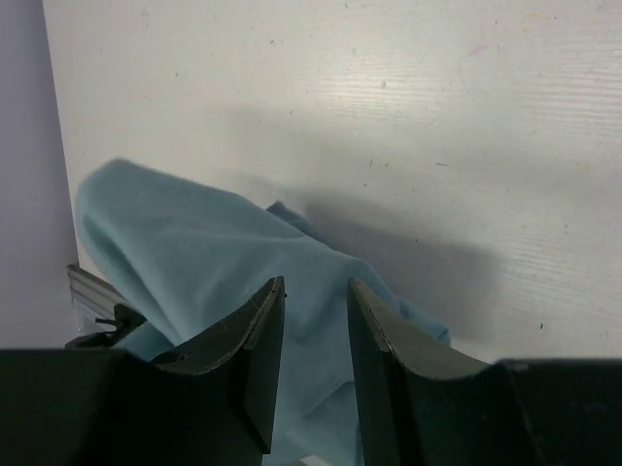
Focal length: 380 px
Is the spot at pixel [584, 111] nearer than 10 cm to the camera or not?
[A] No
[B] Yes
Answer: [A] No
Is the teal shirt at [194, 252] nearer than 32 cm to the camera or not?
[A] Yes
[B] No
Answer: [A] Yes
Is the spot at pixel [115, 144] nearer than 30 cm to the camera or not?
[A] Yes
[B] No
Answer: [B] No
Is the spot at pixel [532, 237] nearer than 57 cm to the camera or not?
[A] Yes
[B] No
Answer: [A] Yes
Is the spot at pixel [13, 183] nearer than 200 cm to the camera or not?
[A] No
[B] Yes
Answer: [B] Yes
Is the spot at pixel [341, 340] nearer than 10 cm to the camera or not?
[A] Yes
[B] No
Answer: [B] No
